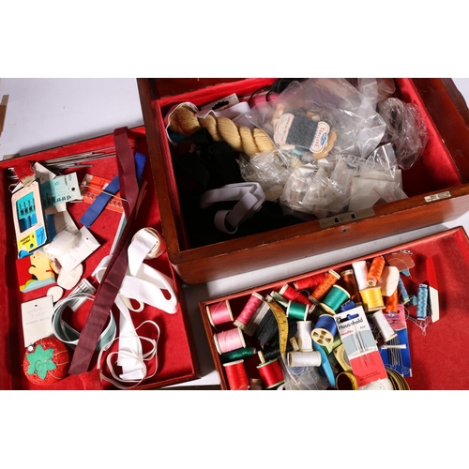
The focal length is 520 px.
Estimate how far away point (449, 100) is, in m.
0.688
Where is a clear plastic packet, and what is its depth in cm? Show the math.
Pixel: (321, 119)
Edge pixels: (248, 113), (385, 126)
Apparent size = sqrt((385 - 248)**2 + (126 - 113)**2) = 138 px
Physical size ~ 19.1 cm
Depth = focal length * physical size / apparent size = 520 * 19.1 / 138 = 72.0 cm
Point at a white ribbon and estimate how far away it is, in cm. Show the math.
Pixel: (143, 295)
Edge pixels: (130, 379), (147, 229)
Apparent size = sqrt((147 - 130)**2 + (379 - 229)**2) = 151 px
Physical size ~ 20.2 cm
Depth = focal length * physical size / apparent size = 520 * 20.2 / 151 = 69.6 cm
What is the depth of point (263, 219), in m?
0.695
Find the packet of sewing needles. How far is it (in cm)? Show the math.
Pixel: (360, 346)
Edge pixels: (347, 310), (372, 382)
Apparent size = sqrt((372 - 347)**2 + (382 - 310)**2) = 76 px
Physical size ~ 9.5 cm
Depth = focal length * physical size / apparent size = 520 * 9.5 / 76 = 65.0 cm
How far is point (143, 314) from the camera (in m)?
0.713
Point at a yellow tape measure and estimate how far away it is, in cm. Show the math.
Pixel: (280, 325)
Edge pixels: (270, 296), (285, 364)
Apparent size = sqrt((285 - 270)**2 + (364 - 296)**2) = 70 px
Physical size ~ 8.8 cm
Depth = focal length * physical size / apparent size = 520 * 8.8 / 70 = 65.4 cm
